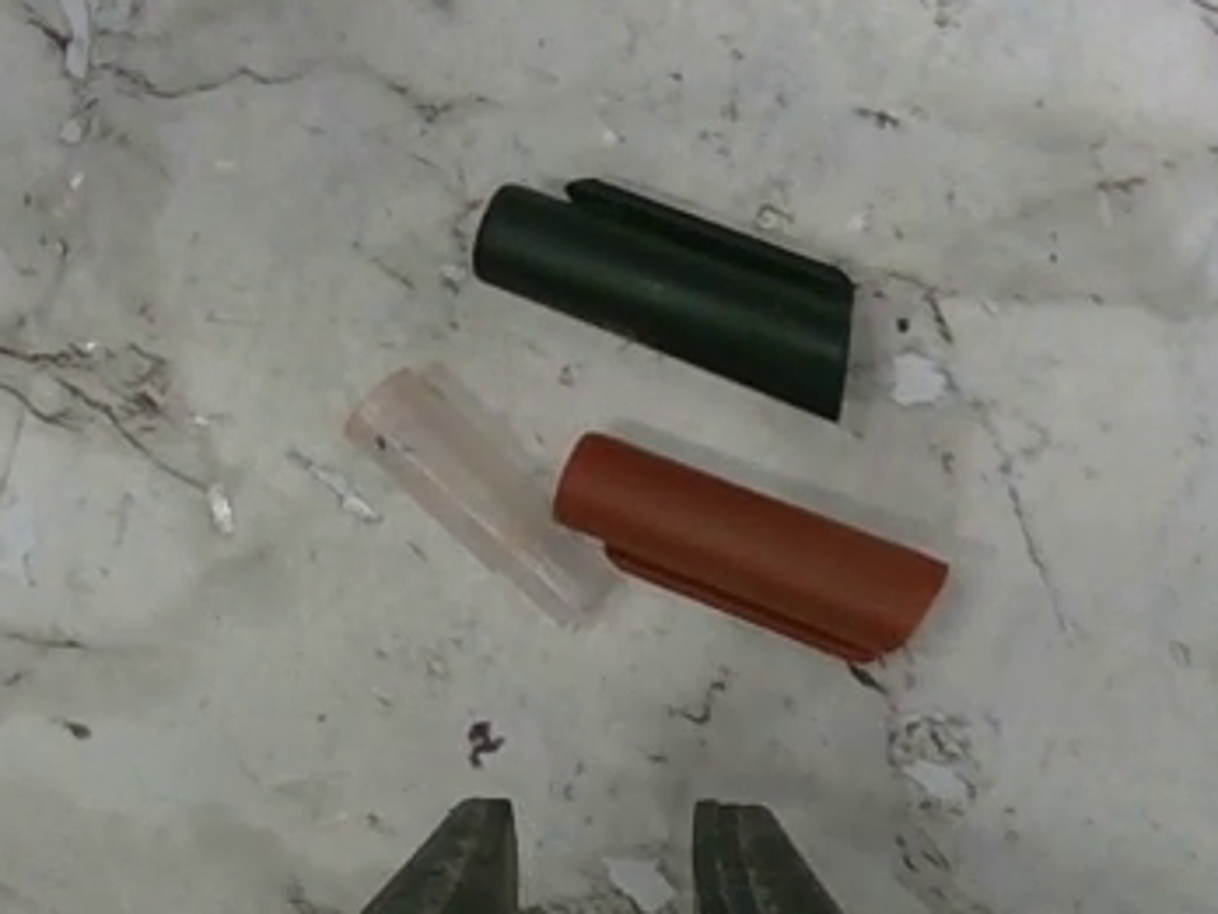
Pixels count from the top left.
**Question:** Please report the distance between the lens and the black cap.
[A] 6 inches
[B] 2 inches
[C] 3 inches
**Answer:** [A] 6 inches

